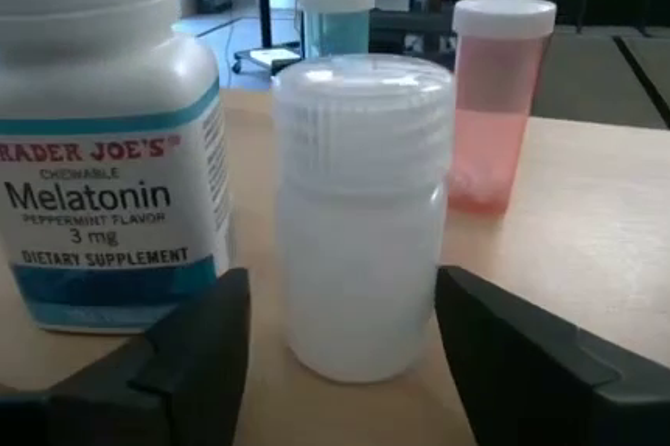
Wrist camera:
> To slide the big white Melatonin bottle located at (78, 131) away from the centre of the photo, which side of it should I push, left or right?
Right
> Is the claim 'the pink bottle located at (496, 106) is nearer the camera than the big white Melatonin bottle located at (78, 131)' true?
No
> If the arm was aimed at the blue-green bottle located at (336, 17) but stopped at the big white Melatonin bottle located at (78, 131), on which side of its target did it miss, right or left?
Left
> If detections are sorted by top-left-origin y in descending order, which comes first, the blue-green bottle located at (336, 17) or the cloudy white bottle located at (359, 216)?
The cloudy white bottle
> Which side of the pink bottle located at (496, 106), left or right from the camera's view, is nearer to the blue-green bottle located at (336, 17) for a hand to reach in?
Left
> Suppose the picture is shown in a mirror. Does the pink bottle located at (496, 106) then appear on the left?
Yes
